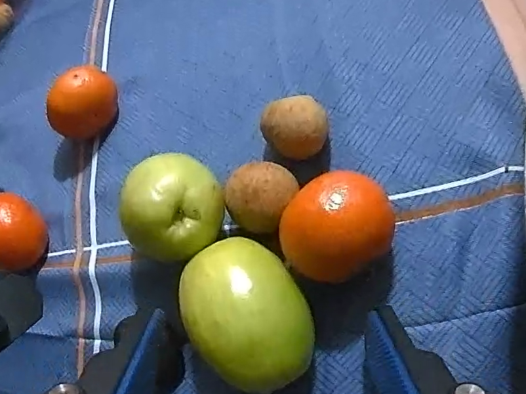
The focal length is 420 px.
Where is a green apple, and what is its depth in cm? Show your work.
Pixel: (171, 206)
Edge pixels: (172, 152), (172, 263)
Size in the image = 263 − 152 = 111 px
Actual size ≈ 3.7 cm
Distance from the camera = focal length × actual size / size in the image = 420 × 3.7 / 111 = 14.0 cm
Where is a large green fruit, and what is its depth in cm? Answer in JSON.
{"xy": [245, 315], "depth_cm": 11.7}
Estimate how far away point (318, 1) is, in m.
0.174
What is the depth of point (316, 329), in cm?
14.1
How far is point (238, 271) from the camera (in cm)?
12.2
